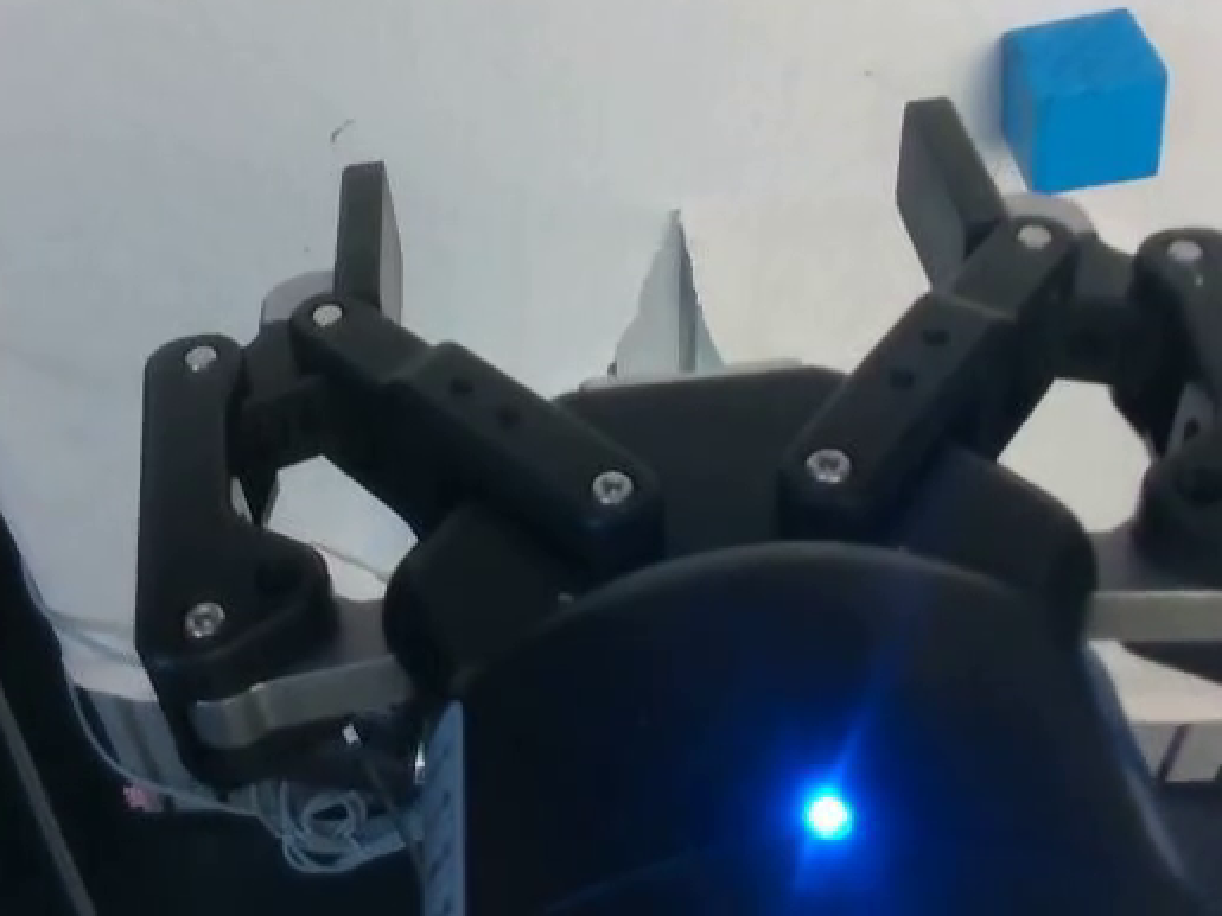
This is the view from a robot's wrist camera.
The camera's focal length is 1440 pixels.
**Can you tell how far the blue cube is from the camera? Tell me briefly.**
The blue cube has a depth from the camera of 22.0 in.

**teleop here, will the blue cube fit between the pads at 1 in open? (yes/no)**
no

